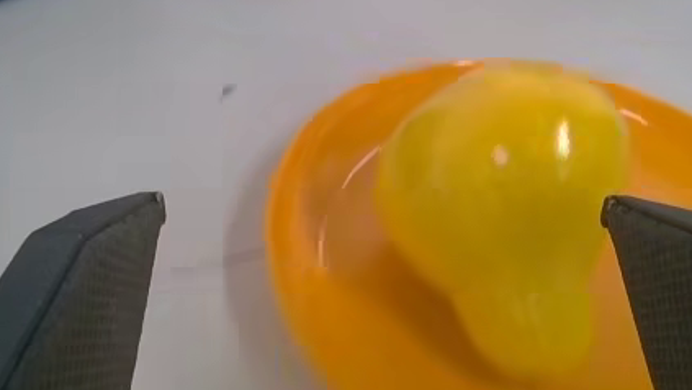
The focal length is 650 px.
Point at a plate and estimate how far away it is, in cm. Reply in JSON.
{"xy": [350, 305], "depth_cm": 19.3}
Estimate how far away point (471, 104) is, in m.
0.177
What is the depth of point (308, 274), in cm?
19.7
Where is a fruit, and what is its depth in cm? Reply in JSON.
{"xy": [496, 177], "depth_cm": 16.5}
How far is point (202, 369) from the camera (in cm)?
18.2
